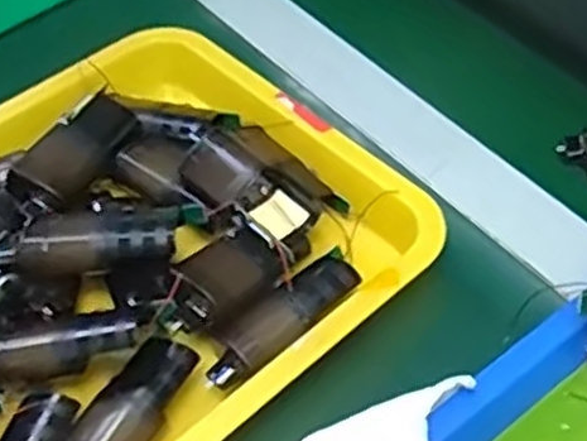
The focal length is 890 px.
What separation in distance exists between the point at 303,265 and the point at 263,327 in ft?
0.17

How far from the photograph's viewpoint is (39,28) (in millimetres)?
676

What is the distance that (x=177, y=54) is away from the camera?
0.59 metres

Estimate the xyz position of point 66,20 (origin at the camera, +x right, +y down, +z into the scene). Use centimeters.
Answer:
(-16.6, -14.8, 68.7)

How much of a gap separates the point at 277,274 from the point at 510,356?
131 millimetres

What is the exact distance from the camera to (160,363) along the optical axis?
0.44 m

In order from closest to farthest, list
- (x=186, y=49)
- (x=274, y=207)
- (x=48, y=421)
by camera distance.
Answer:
1. (x=48, y=421)
2. (x=274, y=207)
3. (x=186, y=49)

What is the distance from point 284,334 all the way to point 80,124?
182 mm

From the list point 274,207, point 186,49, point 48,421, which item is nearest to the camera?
point 48,421

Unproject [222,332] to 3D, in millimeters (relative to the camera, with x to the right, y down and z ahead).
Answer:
(-34, 55, 442)

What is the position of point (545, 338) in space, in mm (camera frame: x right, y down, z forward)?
(117, 55, 401)

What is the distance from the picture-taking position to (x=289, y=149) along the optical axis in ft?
1.75

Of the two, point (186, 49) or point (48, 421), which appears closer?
point (48, 421)

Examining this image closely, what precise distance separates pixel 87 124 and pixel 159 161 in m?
0.04

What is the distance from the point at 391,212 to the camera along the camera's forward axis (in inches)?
18.71

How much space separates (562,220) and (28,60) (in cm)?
49.9

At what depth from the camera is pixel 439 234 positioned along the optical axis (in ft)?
1.49

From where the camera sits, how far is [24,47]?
0.68 m

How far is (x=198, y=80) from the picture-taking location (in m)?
0.61

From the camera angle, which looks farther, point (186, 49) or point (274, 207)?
point (186, 49)

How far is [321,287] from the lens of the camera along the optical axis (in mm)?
457

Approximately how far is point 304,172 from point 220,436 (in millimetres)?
177
